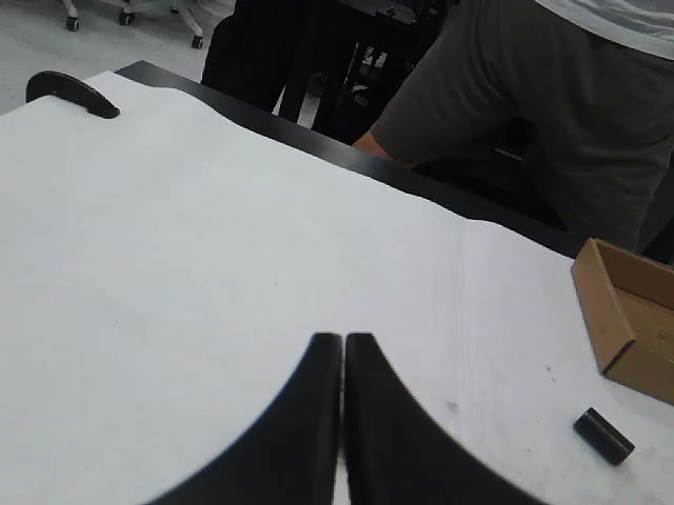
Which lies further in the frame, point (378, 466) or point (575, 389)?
point (575, 389)

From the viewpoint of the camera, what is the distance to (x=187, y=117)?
46.8 centimetres

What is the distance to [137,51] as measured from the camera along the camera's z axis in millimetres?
2181

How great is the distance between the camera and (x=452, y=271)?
44.5 cm

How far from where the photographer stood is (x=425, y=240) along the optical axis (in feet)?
1.527

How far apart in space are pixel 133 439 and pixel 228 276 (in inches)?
4.80

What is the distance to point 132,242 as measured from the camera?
34.4 cm

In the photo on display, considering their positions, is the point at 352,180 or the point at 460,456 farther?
the point at 352,180

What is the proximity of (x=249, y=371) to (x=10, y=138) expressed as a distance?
24.0 centimetres

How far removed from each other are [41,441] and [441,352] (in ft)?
0.811

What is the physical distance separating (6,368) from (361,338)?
22.9 cm

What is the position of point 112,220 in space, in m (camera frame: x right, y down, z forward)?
(-0.151, -0.006, 0.351)

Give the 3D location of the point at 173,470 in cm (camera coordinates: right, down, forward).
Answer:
(-7.9, 11.6, 25.2)

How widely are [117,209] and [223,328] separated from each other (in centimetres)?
11.7

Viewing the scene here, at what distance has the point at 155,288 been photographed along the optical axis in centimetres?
32.4

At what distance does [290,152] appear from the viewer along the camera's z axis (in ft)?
1.604

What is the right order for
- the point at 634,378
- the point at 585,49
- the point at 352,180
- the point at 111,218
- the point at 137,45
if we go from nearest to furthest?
the point at 111,218
the point at 634,378
the point at 352,180
the point at 585,49
the point at 137,45

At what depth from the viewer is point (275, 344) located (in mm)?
326

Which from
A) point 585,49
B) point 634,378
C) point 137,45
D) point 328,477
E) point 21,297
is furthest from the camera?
point 137,45

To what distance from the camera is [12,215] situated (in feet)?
1.066

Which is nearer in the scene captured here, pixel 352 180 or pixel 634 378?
pixel 634 378

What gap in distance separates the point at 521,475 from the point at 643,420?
0.142 m

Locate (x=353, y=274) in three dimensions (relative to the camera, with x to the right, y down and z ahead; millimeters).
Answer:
(12, 34, 398)
